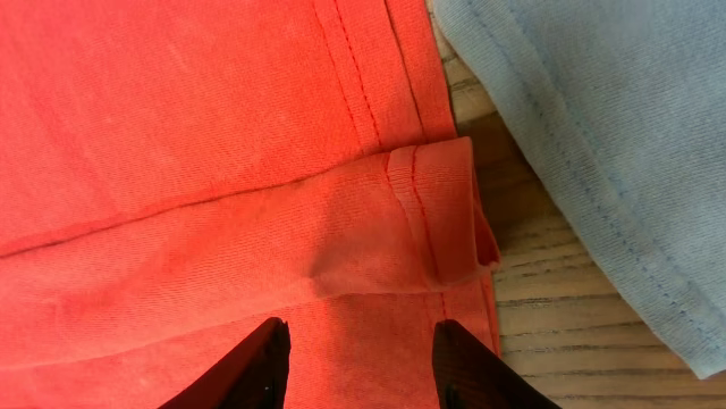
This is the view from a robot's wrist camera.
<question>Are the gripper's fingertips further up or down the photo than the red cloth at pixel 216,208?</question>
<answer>Down.</answer>
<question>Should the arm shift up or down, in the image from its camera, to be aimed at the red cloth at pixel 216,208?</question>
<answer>Up.</answer>
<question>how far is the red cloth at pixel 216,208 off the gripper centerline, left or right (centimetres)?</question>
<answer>Left by 4.9 cm.</answer>
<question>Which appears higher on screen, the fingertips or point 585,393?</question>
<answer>The fingertips.</answer>
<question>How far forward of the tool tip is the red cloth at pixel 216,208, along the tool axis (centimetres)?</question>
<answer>4.2 cm.</answer>
